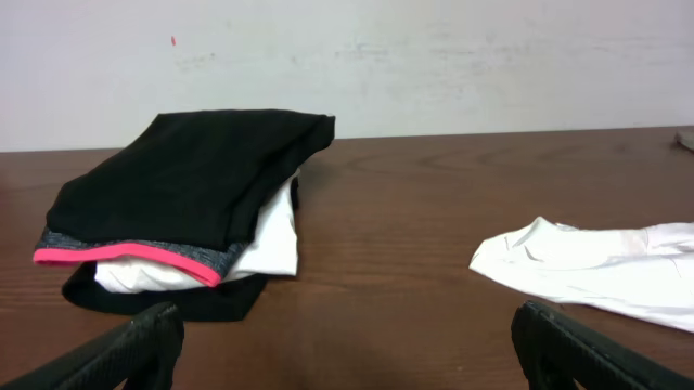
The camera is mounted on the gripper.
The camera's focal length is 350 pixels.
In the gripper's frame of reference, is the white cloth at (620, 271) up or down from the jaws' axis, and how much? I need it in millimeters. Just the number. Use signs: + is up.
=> -127
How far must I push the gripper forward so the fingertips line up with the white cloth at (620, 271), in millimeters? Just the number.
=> 182
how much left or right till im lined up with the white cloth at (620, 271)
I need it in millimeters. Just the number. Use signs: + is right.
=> 245
